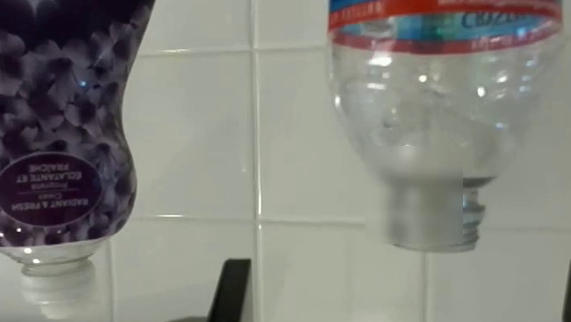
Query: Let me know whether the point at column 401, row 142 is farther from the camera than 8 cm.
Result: Yes
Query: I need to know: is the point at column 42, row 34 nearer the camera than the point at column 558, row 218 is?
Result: Yes
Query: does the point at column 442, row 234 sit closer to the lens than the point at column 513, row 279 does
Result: Yes
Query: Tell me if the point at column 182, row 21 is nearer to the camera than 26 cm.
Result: No
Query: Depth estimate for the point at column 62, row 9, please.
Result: 22.4 cm
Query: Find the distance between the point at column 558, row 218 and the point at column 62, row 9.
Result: 27.8 cm
